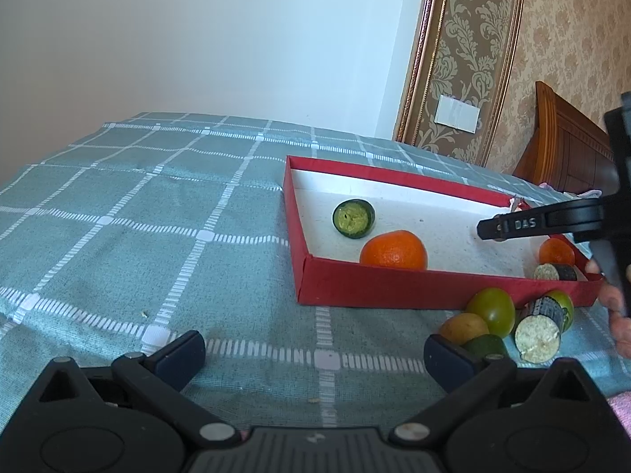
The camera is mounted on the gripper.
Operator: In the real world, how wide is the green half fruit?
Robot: approximately 3.4 cm
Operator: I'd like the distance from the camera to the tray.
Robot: approximately 19.5 cm
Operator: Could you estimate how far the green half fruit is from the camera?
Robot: approximately 26.4 cm
